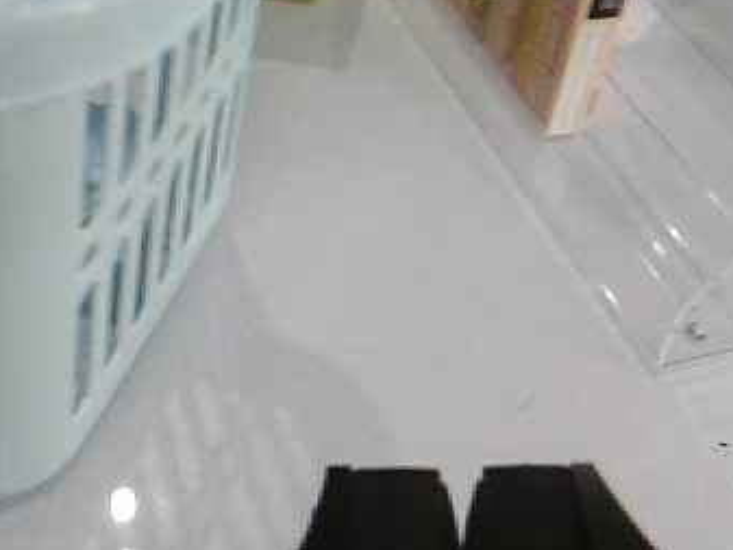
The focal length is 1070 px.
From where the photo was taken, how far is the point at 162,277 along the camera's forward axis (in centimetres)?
36.5

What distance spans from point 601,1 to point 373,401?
20.0cm

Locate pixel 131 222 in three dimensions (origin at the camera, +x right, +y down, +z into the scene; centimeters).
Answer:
(-6.6, -1.5, 30.7)

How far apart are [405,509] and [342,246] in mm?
326

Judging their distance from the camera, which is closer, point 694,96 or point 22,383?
point 22,383

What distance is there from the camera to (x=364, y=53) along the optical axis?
53.6 centimetres

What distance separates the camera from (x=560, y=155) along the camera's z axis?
488mm

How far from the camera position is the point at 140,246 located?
13.25 inches

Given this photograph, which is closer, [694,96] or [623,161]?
[623,161]

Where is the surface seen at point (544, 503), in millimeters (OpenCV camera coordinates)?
(18, 23, 106)

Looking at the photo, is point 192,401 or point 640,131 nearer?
point 192,401

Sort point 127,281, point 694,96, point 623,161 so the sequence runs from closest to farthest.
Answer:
point 127,281, point 623,161, point 694,96

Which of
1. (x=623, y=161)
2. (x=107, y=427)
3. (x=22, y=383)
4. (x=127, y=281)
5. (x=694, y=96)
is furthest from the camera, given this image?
(x=694, y=96)

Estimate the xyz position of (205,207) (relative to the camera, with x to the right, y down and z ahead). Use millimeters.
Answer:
(-58, -25, 395)

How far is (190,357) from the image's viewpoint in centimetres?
37.8

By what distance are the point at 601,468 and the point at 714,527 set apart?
0.04 metres

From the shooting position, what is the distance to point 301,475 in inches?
13.62

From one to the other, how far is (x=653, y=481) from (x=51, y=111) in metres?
0.23

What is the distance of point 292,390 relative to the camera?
0.37m

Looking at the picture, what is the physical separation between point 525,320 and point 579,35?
0.433ft

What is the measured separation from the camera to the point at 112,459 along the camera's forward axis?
1.127ft

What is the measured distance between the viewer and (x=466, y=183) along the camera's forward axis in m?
0.47

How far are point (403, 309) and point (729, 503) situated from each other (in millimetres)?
135
